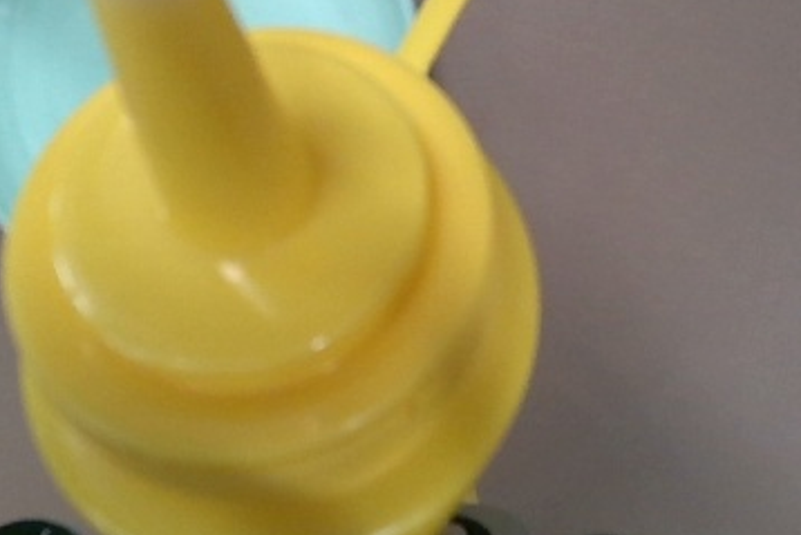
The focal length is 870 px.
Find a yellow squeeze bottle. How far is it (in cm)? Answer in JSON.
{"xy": [269, 269], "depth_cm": 6.7}
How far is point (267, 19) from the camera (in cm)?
36.1
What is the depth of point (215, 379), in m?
0.066
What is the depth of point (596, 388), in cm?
37.4
